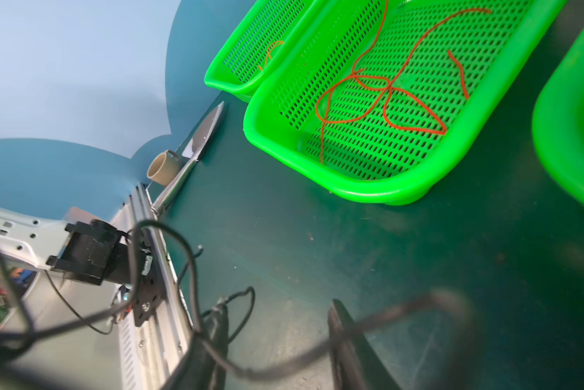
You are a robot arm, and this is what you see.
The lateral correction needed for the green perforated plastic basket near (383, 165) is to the right.
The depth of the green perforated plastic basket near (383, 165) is twenty-eight centimetres.
